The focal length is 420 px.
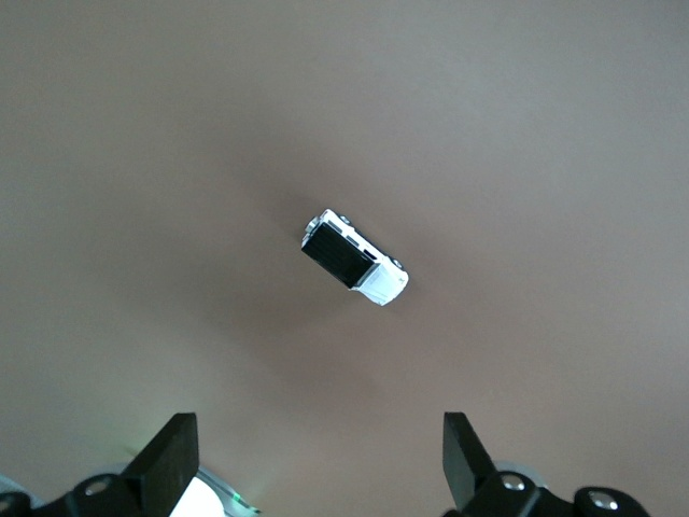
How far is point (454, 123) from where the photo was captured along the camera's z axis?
0.437m

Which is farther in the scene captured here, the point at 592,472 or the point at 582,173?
the point at 592,472

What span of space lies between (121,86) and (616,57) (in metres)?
0.521

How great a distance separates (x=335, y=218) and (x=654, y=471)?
0.523m

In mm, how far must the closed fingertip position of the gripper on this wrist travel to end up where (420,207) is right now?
343

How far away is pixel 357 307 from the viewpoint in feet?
1.697

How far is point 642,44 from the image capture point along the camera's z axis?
0.395 meters

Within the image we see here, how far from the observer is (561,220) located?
0.454 m

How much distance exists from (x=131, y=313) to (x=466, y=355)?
17.45 inches

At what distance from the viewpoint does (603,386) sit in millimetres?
508

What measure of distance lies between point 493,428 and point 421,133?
38.6cm

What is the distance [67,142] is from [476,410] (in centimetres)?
60.7

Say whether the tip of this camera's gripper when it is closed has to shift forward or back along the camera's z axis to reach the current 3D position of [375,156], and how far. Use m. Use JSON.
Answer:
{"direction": "forward", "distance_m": 0.294}

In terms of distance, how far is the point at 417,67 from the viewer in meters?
0.425

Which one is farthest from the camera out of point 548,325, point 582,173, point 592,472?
point 592,472

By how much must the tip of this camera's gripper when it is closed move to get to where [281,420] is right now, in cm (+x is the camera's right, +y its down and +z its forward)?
(-8.3, 15.8, 41.9)

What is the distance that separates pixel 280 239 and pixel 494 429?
1.216 ft

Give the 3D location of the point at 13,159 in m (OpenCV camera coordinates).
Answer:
(-0.412, -0.127, 0.510)

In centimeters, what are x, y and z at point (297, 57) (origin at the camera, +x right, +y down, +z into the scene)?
(-5.3, -21.6, 43.6)

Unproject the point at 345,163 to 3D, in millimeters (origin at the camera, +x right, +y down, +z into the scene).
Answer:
(-3, -111, 465)

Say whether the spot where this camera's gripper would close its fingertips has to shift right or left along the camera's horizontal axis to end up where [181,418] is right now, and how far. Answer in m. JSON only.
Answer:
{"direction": "left", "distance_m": 0.047}

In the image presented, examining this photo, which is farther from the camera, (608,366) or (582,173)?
(608,366)

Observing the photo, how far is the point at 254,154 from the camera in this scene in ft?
1.555

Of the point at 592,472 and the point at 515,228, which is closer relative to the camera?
the point at 515,228

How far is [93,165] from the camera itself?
0.501 metres

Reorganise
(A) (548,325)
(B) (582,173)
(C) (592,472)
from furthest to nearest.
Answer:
(C) (592,472) → (A) (548,325) → (B) (582,173)

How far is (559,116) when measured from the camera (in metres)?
0.423
